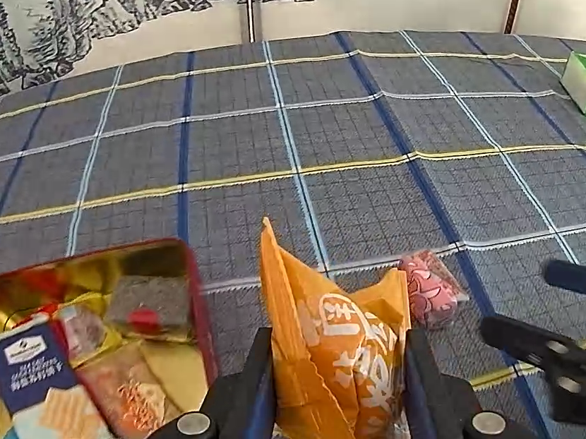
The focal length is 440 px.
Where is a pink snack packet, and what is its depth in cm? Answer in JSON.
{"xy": [434, 289], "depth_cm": 27.7}
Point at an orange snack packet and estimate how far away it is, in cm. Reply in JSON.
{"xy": [339, 338], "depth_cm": 11.1}
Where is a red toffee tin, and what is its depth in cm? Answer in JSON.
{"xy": [198, 310], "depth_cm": 23.7}
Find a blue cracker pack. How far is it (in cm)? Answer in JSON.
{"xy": [28, 366], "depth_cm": 21.3}
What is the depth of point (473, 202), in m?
0.374
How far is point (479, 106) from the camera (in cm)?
48.0
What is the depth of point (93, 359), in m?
0.241
